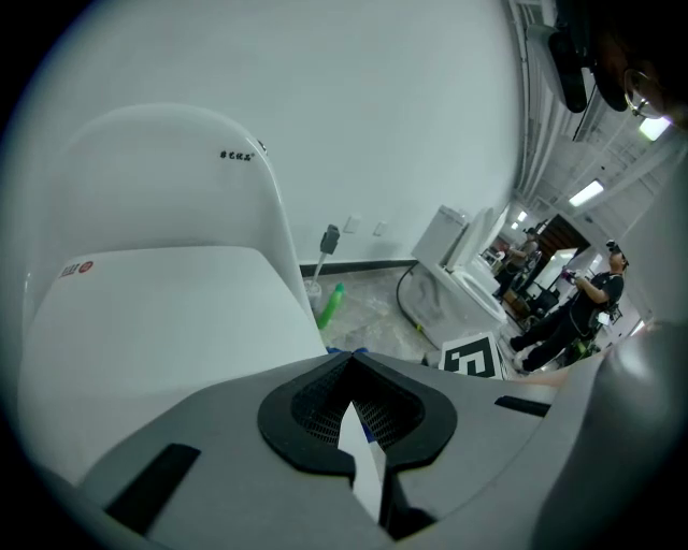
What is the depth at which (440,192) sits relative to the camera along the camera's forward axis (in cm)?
107.5

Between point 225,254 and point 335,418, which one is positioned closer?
point 335,418

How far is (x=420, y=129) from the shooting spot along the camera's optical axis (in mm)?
634

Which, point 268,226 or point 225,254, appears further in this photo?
point 268,226

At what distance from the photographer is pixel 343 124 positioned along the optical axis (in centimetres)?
47.6

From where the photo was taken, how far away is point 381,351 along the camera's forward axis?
0.737 metres

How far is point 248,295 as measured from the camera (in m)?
0.168

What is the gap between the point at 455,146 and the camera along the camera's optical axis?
82.4 centimetres

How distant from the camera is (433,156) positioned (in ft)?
2.644

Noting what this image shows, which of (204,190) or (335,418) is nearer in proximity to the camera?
(335,418)

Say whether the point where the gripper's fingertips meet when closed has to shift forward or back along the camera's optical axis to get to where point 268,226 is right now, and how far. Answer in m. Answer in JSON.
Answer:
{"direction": "forward", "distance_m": 0.124}

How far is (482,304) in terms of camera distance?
0.671 meters

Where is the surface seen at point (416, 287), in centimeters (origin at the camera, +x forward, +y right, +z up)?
(105.9, 48.0, -9.7)

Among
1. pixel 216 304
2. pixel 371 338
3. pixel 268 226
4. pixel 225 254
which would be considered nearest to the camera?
pixel 216 304

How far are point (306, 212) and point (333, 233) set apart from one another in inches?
7.99

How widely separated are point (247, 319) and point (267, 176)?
0.203 metres

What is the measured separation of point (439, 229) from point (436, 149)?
53.1 centimetres

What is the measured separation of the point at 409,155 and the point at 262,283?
947mm

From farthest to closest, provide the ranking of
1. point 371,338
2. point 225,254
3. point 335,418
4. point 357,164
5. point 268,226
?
point 371,338 > point 357,164 > point 268,226 > point 225,254 > point 335,418

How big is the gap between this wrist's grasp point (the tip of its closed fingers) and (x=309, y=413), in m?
0.056

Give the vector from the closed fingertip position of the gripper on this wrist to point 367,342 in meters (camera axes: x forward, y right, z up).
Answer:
(0.639, 0.091, -0.283)

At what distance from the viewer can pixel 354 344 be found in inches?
27.98

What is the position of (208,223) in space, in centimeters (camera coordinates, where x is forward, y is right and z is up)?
(19.1, -20.5, 7.3)

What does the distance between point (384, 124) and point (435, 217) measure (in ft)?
1.750

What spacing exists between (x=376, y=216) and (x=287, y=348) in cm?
90.0

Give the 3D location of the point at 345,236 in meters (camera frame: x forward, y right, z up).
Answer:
(0.898, -0.006, 0.206)

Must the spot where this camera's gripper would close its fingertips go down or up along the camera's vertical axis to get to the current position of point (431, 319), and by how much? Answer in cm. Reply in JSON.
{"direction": "down", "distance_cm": 24.5}
